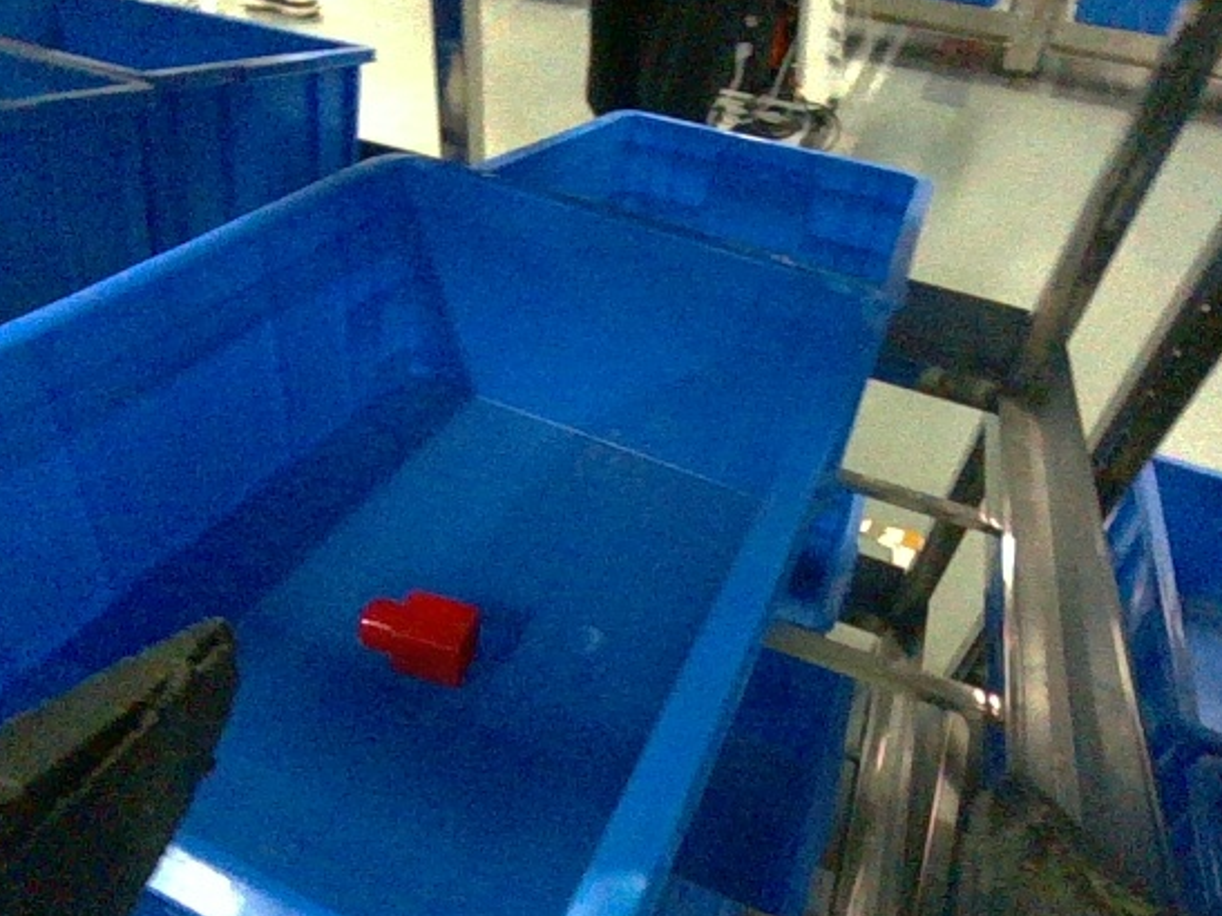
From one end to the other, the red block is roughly 62 millimeters.
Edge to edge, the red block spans 43 millimeters.
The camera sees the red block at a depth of 450 millimeters.
